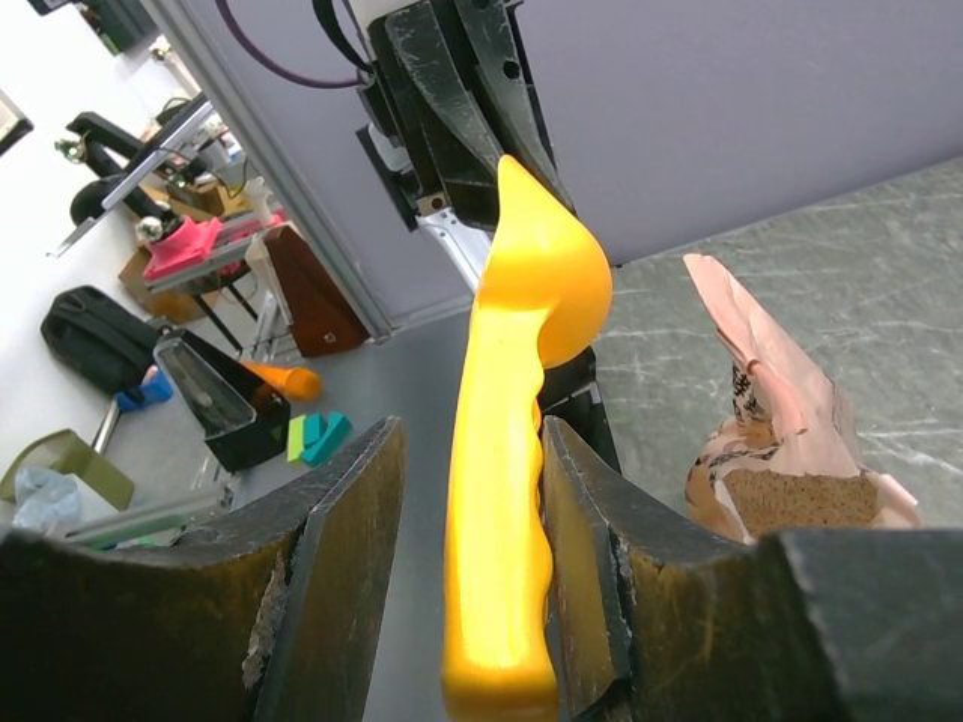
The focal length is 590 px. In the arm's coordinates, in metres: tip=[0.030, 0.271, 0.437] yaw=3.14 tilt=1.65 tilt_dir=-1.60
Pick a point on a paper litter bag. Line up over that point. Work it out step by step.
Paper litter bag: at (780, 465)
Going straight down, the gripper lands at: (471, 431)
Offset right in the picture ~ 0.102 m
Offset up in the picture ~ 0.112 m (as if seen from straight overhead; perspective puts the point's pixel below the landing spot)
Picture right, in the arm's axes = (cos(yaw), sin(yaw)) = (cos(3.14), sin(3.14)) = (-1.000, 0.002)
Picture up, in the arm's axes = (-sin(yaw), cos(yaw)) = (-0.002, -1.000)
Move = offset right * picture right + offset up * picture up = 0.102 * (-1.000, 0.002) + 0.112 * (-0.002, -1.000) = (-0.102, -0.112) m
Target = tip + move = (0.030, 0.271) + (-0.102, -0.112) = (-0.072, 0.159) m
Length of the move = sqrt((-0.102)**2 + (-0.112)**2) = 0.151 m
Lined up before the move (within 0.02 m)? 0.151 >= 0.02, so no
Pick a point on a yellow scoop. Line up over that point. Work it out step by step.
Yellow scoop: at (543, 300)
Going straight down, the gripper lands at: (471, 431)
Offset right in the picture ~ 0.019 m
Offset up in the picture ~ 0.052 m
Picture right, in the arm's axes = (cos(yaw), sin(yaw)) = (cos(3.14), sin(3.14)) = (-1.000, 0.002)
Picture up, in the arm's axes = (-sin(yaw), cos(yaw)) = (-0.002, -1.000)
Move = offset right * picture right + offset up * picture up = 0.019 * (-1.000, 0.002) + 0.052 * (-0.002, -1.000) = (-0.019, -0.052) m
Target = tip + move = (0.030, 0.271) + (-0.019, -0.052) = (0.011, 0.219) m
Length of the move = sqrt((-0.019)**2 + (-0.052)**2) = 0.055 m
Lined up before the move (within 0.02 m)? 0.055 >= 0.02, so no
